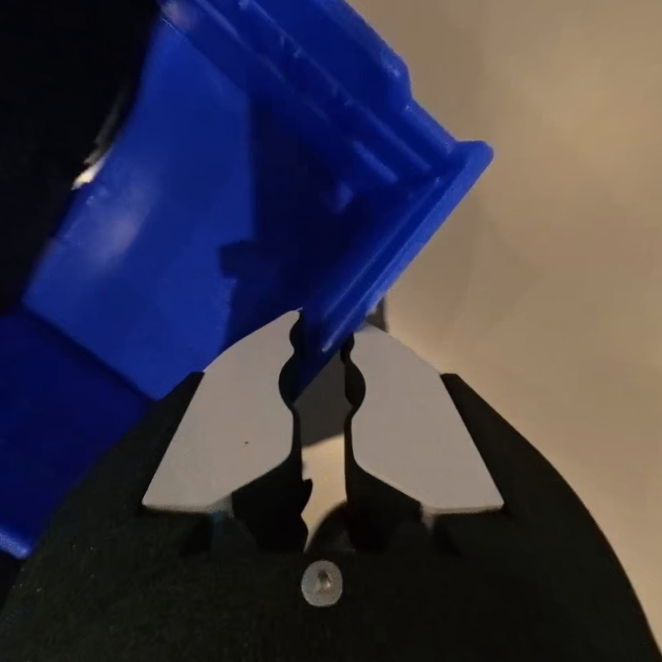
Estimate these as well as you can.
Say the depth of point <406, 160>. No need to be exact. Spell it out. Fourteen centimetres
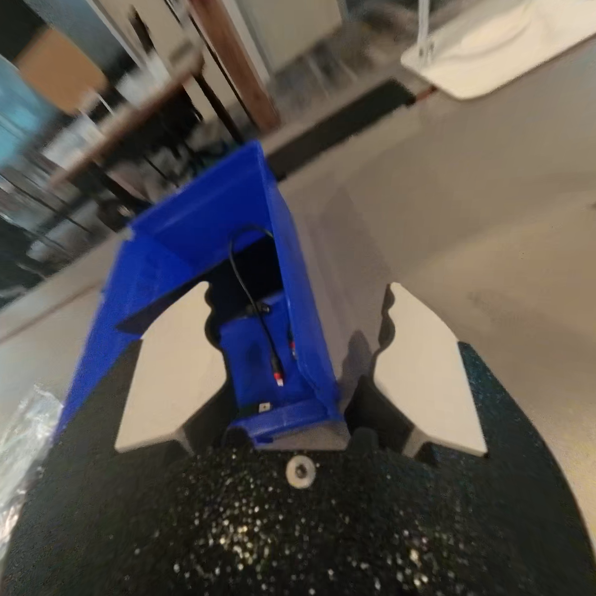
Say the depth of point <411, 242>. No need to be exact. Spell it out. Twenty-five centimetres
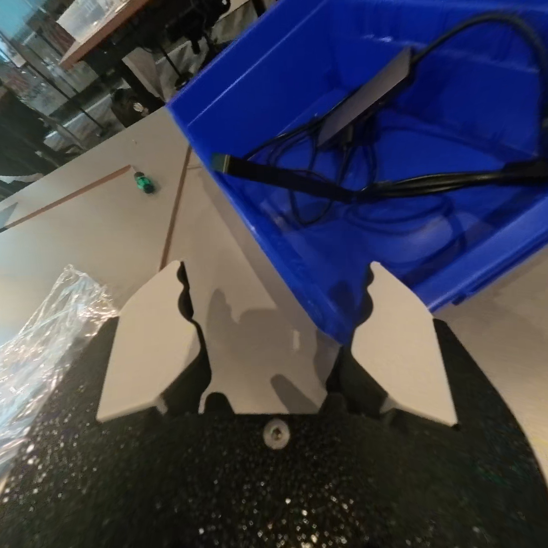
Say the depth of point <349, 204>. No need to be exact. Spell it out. Twenty-two centimetres
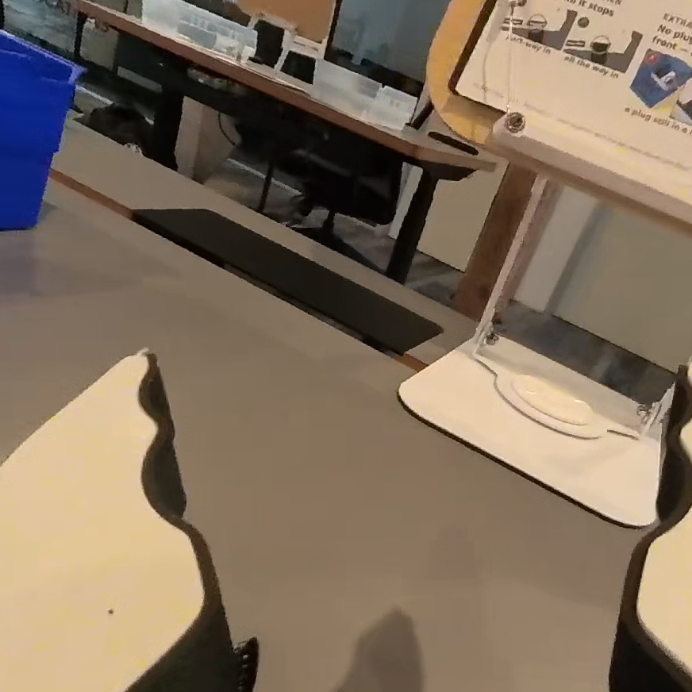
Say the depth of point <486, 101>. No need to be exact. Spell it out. Forty centimetres
